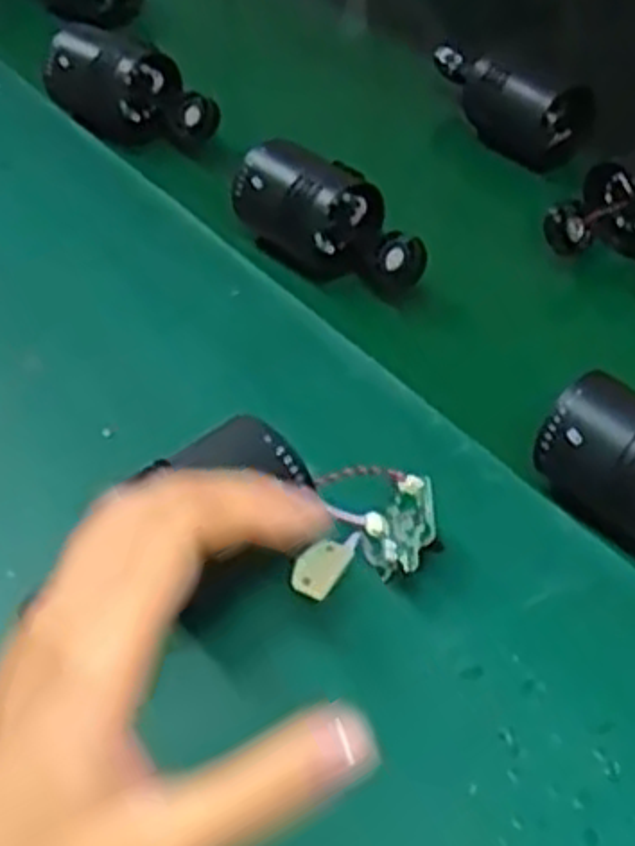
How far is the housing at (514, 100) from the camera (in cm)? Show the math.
Edge pixels: (433, 60), (594, 116)
Physical size ≈ 11.2 cm
Apparent size = sqrt((594 - 433)^2 + (116 - 60)^2) = 170 px
Focal length ≈ 1140 px
Depth = focal length * physical size / apparent size = 1140 * 11.2 / 170 = 75.1 cm
